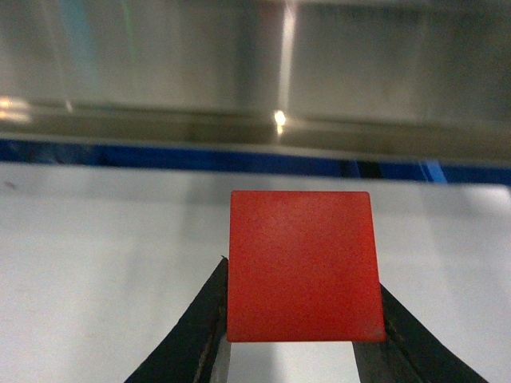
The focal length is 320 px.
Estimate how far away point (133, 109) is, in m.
0.211
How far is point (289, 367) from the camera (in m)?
0.219
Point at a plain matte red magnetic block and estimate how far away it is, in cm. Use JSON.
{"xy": [304, 282], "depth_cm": 7.5}
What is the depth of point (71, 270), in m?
0.252
